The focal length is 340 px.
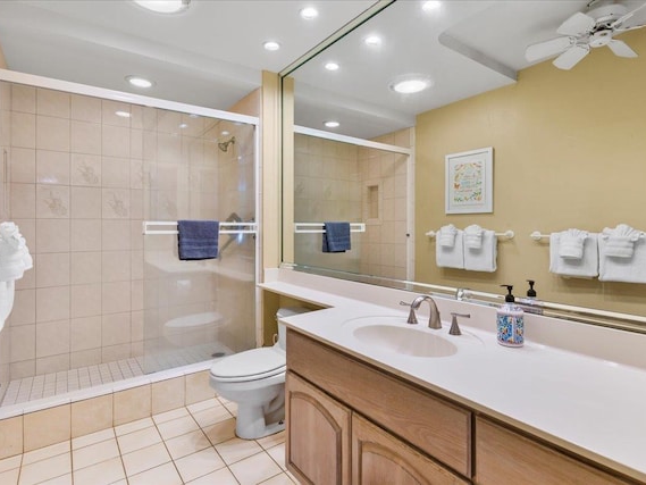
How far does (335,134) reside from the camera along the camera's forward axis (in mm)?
2436

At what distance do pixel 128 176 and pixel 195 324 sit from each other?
1.36 meters

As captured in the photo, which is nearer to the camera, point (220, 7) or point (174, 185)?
point (220, 7)

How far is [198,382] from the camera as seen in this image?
7.70ft

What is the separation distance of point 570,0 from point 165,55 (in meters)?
2.18

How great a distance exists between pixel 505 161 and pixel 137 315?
2959mm

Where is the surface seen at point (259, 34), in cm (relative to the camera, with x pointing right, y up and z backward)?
(-39, 128, -210)

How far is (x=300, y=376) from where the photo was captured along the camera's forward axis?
1462 millimetres

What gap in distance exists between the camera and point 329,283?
2.16 meters

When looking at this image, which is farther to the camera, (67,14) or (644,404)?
(67,14)

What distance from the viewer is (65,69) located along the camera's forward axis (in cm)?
231

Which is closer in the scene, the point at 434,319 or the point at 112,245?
the point at 434,319

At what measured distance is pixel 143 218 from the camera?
2815 millimetres

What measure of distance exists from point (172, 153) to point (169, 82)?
53 centimetres

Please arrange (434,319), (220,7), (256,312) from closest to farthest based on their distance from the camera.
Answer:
1. (434,319)
2. (220,7)
3. (256,312)

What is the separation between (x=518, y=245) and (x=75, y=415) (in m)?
2.48

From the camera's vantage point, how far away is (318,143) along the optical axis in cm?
257

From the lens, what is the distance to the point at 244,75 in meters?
2.53

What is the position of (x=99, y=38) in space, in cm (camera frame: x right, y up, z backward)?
(-132, 120, -200)

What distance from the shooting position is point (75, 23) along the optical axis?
6.32 feet

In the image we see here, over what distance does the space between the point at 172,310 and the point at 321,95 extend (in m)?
2.04

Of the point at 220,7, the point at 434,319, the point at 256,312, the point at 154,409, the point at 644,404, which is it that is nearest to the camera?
the point at 644,404

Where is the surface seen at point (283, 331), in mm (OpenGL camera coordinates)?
(-253, -563, -2164)
